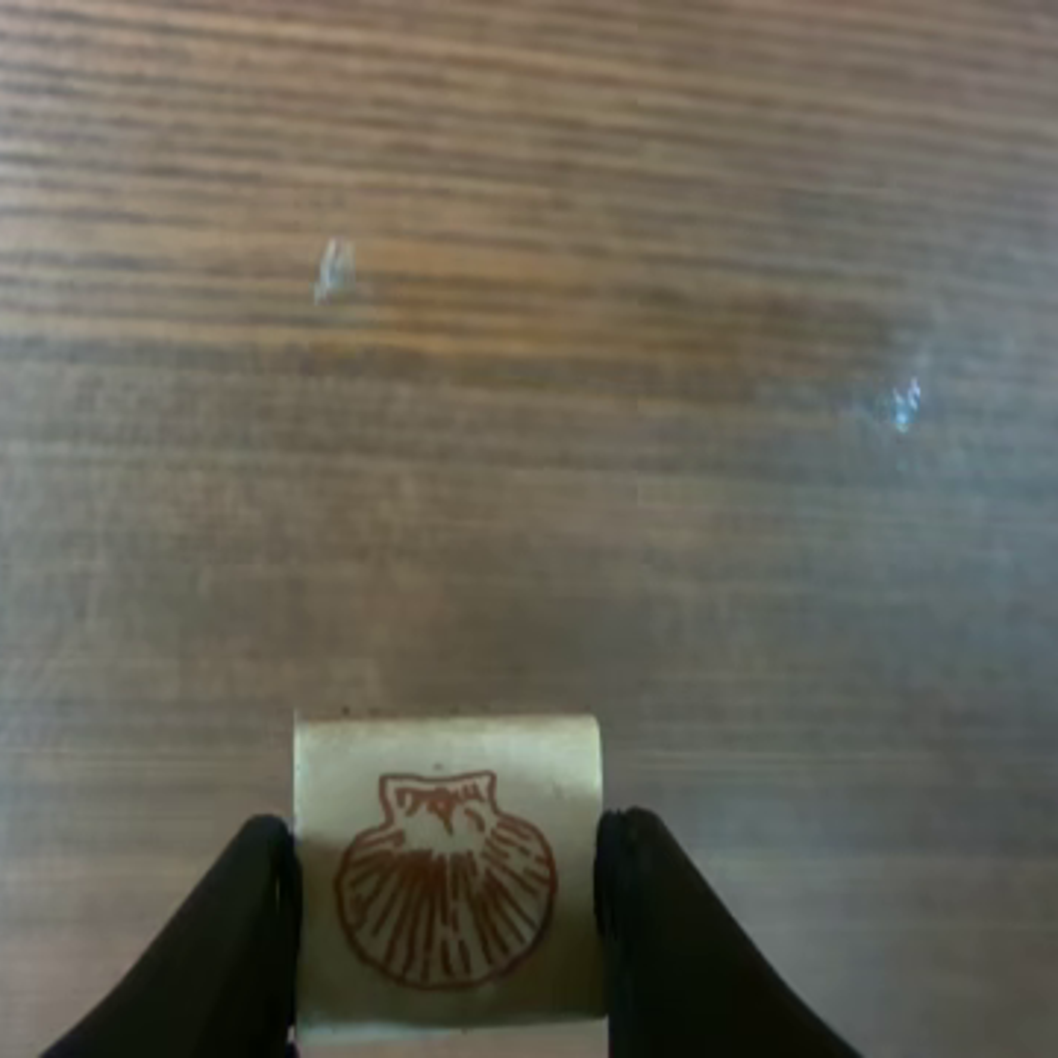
What's the actual width across the shell drawing (centimetres)?
Answer:
2.1
